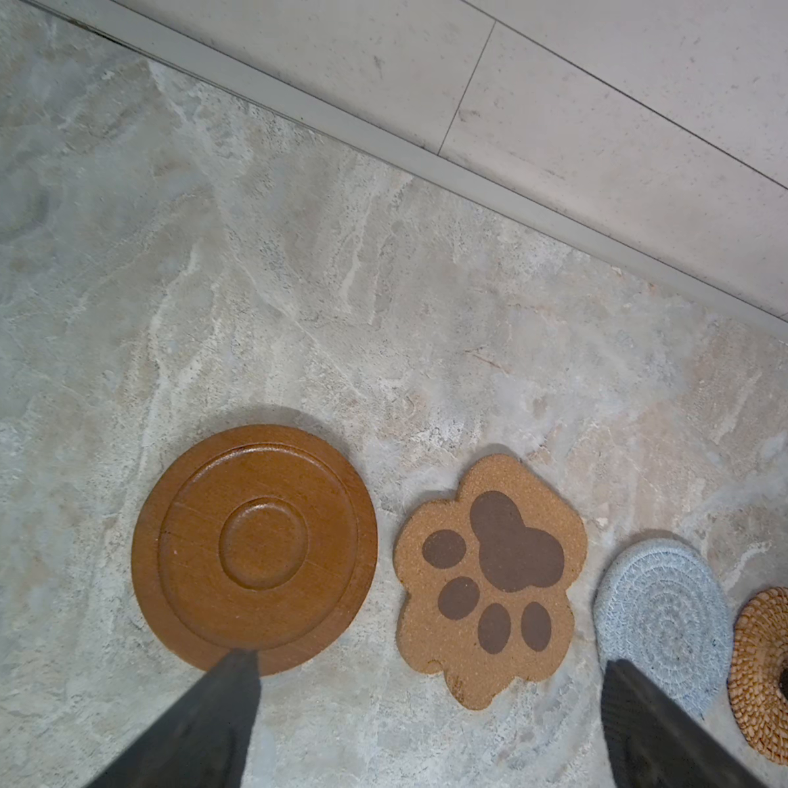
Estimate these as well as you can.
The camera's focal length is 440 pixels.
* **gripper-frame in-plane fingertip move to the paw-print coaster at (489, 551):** right 30 millimetres; down 92 millimetres
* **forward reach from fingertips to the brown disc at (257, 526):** 106 millimetres
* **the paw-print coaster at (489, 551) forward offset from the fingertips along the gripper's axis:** 129 millimetres
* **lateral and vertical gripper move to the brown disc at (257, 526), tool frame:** left 87 millimetres; down 55 millimetres
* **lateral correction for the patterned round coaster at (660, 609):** right
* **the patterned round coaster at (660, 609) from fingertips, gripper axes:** right 143 millimetres; down 145 millimetres; forward 136 millimetres
